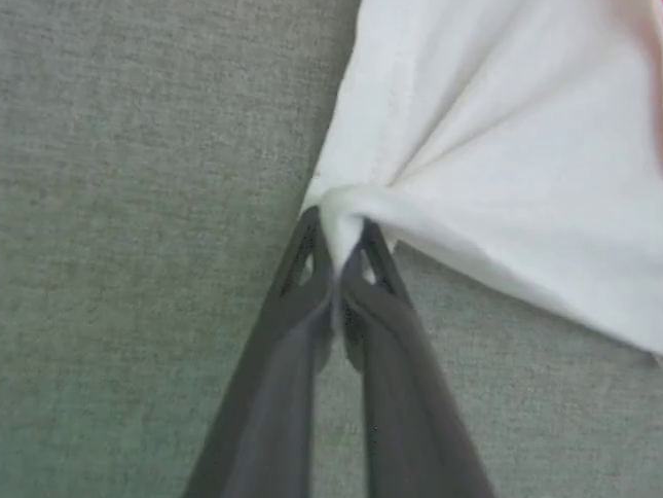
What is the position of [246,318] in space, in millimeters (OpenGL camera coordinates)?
(-18, -14, -108)

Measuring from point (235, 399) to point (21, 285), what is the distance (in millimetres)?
56

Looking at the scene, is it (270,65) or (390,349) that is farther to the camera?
(270,65)

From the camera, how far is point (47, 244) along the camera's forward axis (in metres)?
0.10

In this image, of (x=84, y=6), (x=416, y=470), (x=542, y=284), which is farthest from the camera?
(x=542, y=284)

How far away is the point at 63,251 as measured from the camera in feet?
0.32

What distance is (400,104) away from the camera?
0.11 metres

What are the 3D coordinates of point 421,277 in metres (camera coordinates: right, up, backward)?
(0.021, -0.006, -0.122)

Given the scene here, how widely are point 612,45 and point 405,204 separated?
0.255ft

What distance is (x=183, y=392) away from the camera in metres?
0.10

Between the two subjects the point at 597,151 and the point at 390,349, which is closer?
the point at 390,349

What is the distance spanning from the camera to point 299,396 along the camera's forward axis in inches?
2.81

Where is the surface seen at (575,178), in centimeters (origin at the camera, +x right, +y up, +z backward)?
(5.9, 1.7, -12.2)

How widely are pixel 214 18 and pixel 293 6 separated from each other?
1.9 cm

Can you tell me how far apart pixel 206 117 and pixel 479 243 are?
2.58 inches

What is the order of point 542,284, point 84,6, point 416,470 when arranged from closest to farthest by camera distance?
point 416,470 → point 84,6 → point 542,284

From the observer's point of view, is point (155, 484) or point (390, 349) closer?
point (390, 349)

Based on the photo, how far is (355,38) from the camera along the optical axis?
11.6 centimetres

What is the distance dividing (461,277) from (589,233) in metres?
0.03

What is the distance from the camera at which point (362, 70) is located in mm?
111

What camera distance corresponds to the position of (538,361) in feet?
0.43

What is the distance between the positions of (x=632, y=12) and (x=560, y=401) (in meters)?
0.10

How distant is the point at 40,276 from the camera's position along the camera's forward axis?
0.10 metres
